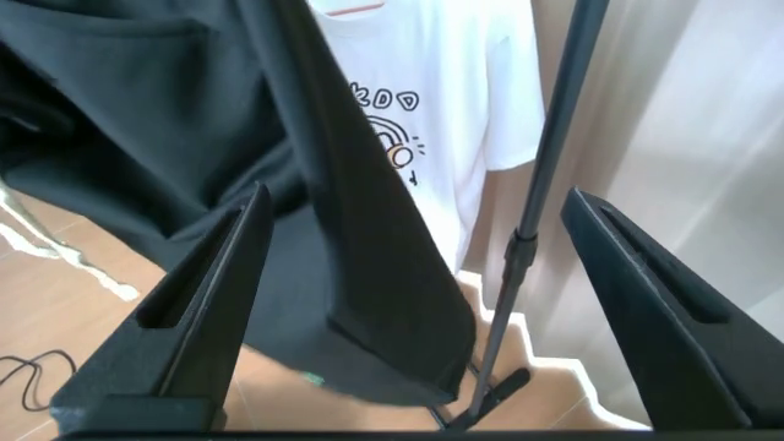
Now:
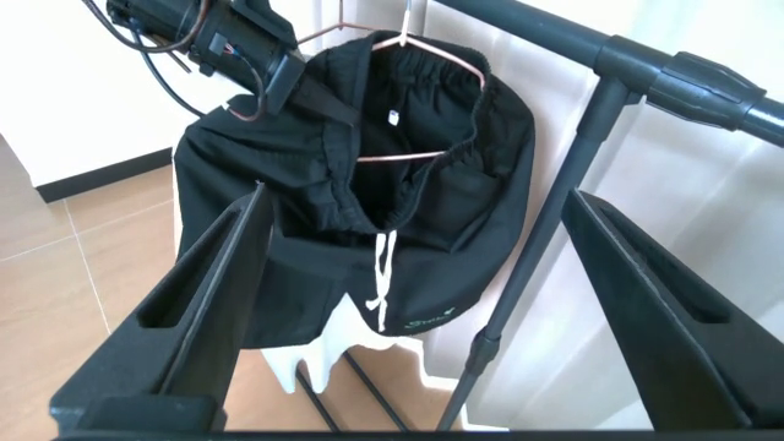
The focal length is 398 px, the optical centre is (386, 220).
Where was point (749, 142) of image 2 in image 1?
out of view
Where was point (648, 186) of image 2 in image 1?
[744, 35]
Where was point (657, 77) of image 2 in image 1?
out of view
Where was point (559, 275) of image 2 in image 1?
[626, 175]
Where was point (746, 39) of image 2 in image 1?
out of view
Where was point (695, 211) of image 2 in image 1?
out of view
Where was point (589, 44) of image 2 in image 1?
out of view
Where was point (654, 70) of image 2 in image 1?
out of view
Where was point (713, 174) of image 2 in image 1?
out of view
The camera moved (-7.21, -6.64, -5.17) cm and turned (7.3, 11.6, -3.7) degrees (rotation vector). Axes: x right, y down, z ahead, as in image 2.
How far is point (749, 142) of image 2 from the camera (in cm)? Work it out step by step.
Same point in image 1: out of view, so can't triangulate
Depth by eye: about 46.1 cm
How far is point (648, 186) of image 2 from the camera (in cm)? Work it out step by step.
Same point in image 1: (744, 35)
Lens distortion: too large to triangulate
Depth by eye: about 54.2 cm
